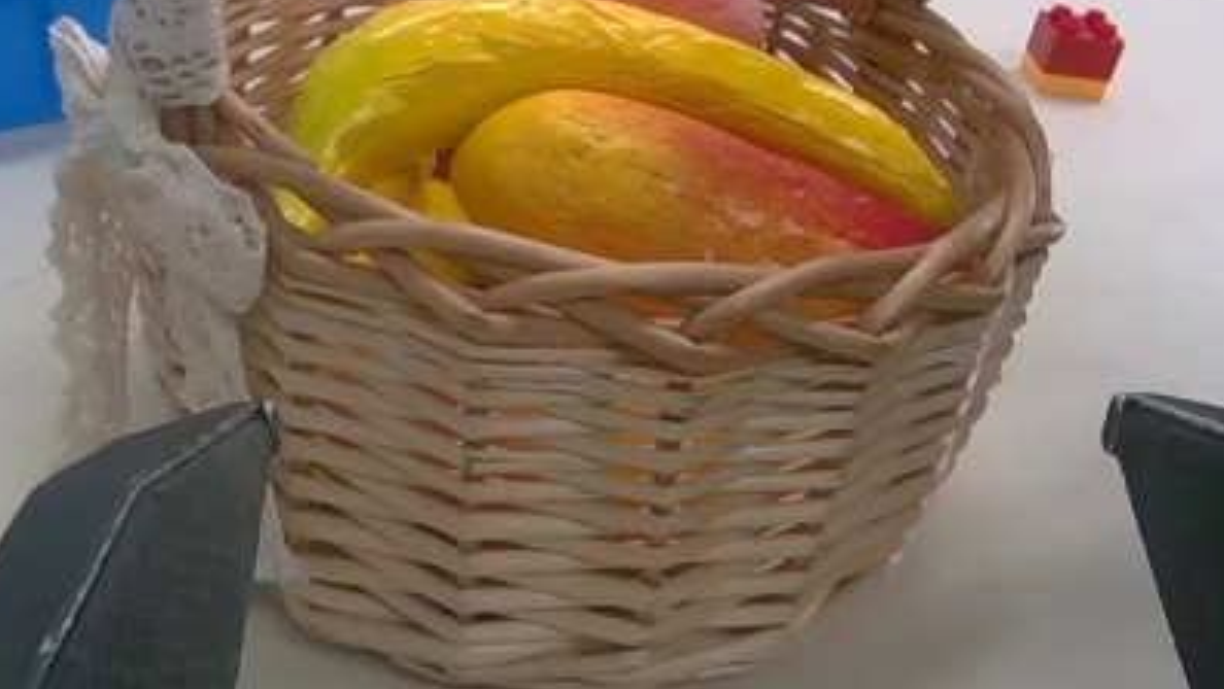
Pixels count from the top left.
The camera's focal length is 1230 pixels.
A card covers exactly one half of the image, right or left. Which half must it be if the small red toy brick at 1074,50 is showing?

left

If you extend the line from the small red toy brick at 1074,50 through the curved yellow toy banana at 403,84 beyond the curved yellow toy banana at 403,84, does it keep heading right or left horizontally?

left

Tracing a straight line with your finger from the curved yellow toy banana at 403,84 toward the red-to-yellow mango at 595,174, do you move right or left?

right

